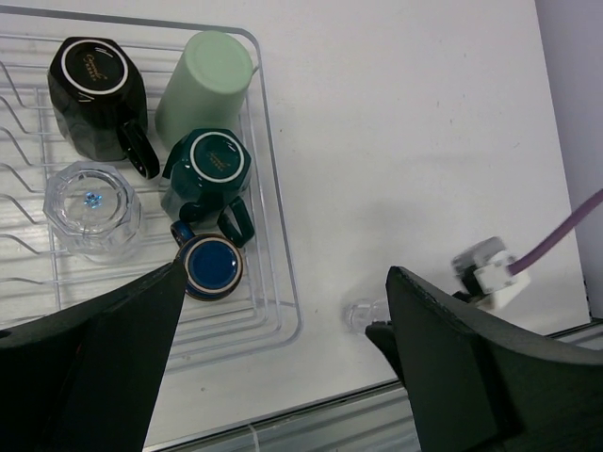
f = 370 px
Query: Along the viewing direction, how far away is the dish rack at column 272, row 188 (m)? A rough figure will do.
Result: About 0.47 m
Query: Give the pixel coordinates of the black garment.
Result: I can't answer that: there isn't a black garment in the photo.
